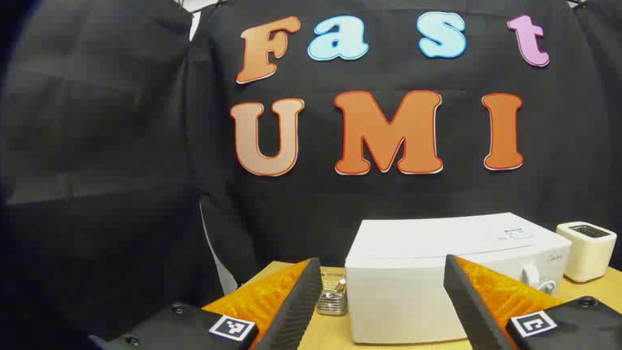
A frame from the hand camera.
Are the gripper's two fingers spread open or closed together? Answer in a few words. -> Spread open
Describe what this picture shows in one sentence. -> A gripper with orange and black fingers reaches toward a large white boxy object on a table, in front of a black backdrop with colourful letters spelling "Fast UMI".
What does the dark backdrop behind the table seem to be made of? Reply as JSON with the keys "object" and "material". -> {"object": "backdrop", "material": "fabric"}
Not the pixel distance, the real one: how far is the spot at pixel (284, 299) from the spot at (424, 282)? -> Just about 32.9 cm.
